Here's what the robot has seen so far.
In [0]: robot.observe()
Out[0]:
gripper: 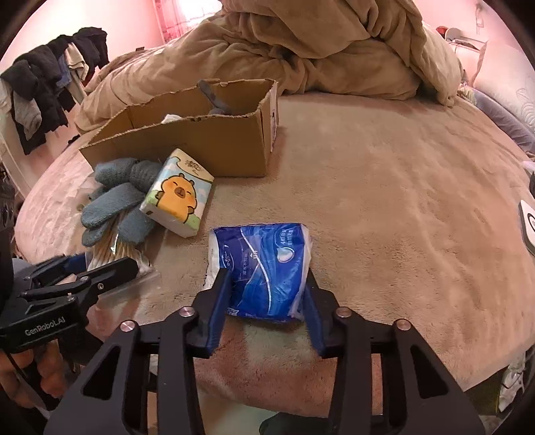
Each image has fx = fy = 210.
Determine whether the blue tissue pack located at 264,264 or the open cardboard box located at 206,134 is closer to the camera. the blue tissue pack
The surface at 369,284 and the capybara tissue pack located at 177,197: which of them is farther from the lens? the capybara tissue pack located at 177,197
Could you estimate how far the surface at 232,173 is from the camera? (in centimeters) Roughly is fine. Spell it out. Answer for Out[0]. nineteen centimetres
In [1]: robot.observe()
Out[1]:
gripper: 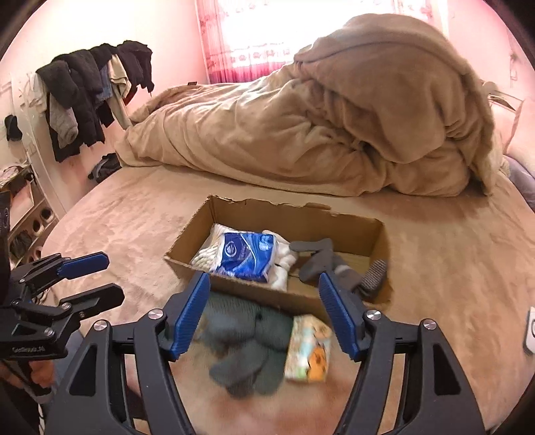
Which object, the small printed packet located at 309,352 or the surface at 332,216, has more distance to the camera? the surface at 332,216
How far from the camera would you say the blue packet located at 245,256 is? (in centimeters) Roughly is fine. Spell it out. twenty-three centimetres
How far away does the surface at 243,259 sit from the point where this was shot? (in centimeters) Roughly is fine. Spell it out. twenty-three centimetres
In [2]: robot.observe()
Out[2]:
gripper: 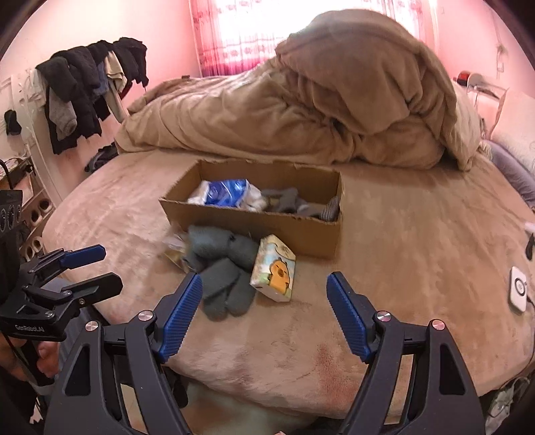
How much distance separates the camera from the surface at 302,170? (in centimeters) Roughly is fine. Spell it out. thirty-one centimetres
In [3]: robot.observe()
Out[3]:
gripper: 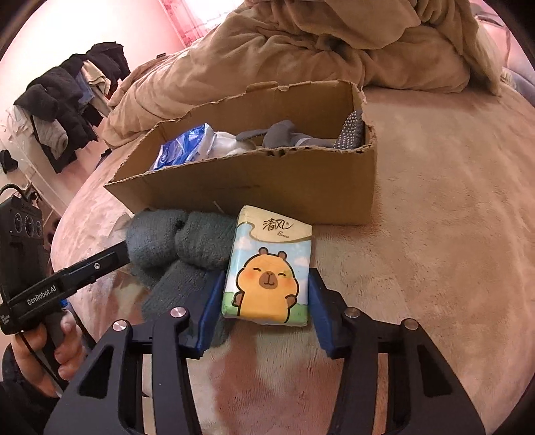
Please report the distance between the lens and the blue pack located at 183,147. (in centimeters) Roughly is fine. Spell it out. seventeen centimetres
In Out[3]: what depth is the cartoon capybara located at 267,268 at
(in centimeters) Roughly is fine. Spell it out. ten centimetres
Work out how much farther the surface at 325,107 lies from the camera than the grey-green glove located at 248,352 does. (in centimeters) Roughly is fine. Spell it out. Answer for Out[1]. nineteen centimetres
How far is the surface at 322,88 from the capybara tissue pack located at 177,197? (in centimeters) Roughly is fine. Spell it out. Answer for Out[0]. thirty-nine centimetres
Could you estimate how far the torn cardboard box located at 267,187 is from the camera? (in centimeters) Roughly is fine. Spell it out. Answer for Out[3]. twelve centimetres
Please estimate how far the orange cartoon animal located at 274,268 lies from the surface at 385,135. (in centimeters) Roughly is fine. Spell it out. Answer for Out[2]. forty-one centimetres
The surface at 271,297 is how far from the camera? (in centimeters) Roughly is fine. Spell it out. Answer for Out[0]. ten centimetres
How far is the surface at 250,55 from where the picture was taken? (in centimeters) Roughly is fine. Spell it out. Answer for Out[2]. two hundred ten centimetres
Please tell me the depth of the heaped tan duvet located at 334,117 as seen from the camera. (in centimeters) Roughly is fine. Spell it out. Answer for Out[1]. thirty-seven centimetres
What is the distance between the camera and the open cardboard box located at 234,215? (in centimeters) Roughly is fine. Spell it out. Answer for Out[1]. thirty-one centimetres
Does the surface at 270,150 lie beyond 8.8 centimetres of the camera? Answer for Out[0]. yes
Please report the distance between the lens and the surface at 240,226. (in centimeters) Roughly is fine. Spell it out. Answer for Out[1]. thirty-two centimetres
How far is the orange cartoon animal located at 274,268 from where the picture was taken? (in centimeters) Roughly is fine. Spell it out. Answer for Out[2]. twenty-one centimetres
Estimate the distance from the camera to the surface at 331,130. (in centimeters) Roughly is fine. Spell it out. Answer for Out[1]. thirty-seven centimetres
